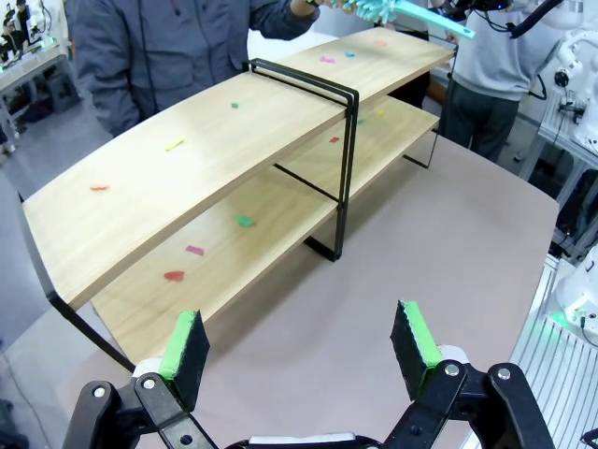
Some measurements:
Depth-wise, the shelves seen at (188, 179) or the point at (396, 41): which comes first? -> the shelves seen at (188, 179)
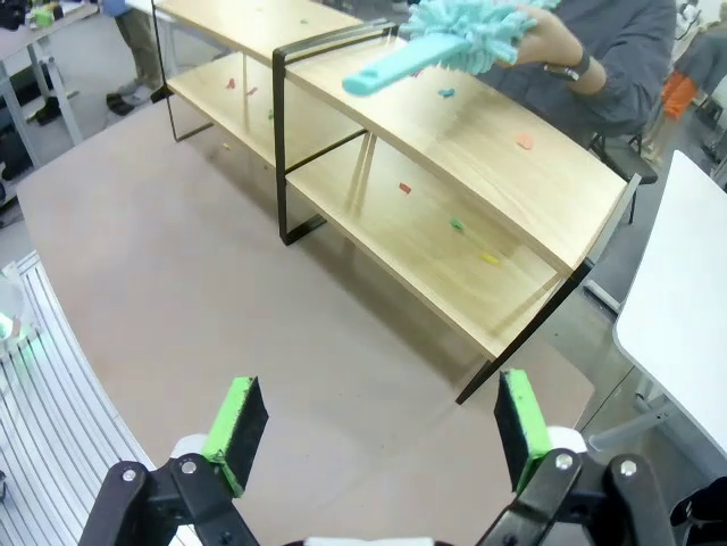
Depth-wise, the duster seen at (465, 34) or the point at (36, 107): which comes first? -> the duster seen at (465, 34)
